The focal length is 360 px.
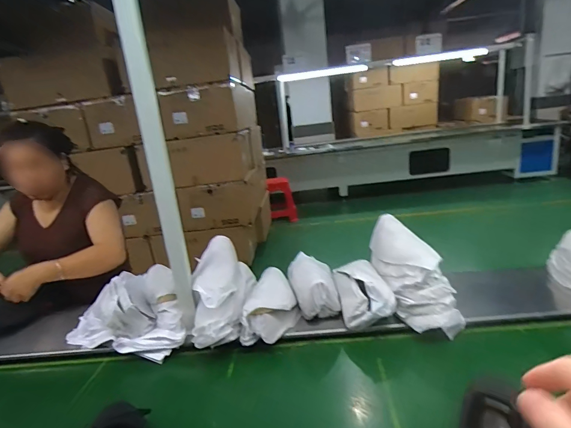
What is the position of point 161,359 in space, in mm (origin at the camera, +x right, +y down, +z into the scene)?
(-295, 347, 859)

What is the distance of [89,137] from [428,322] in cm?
198.0

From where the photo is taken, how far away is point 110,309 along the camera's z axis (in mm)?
851

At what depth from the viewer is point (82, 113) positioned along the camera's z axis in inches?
78.90

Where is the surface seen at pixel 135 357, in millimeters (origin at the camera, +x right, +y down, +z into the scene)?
(-361, 345, 868)

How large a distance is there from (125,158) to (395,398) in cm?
204.9

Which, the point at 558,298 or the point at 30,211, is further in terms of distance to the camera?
the point at 30,211

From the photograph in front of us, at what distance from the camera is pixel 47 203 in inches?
40.44

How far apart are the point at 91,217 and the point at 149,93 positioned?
1.644 feet

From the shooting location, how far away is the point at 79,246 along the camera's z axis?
1.15 meters

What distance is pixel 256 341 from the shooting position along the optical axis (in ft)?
2.81

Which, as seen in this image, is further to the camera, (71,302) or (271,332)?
(71,302)

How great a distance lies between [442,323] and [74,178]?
42.91 inches

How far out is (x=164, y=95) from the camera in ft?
6.76

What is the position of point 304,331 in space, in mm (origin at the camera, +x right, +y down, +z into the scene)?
(49, 305, 937)

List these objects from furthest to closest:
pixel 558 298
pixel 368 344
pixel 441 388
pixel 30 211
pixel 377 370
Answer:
pixel 30 211
pixel 558 298
pixel 368 344
pixel 377 370
pixel 441 388

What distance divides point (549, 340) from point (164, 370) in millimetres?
854

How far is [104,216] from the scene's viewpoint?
1077 millimetres

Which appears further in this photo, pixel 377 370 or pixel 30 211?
pixel 30 211

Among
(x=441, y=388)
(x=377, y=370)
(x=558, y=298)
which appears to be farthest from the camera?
(x=558, y=298)

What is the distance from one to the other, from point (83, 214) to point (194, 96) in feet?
4.19

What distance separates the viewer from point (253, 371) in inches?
31.85

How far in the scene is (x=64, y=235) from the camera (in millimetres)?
1111
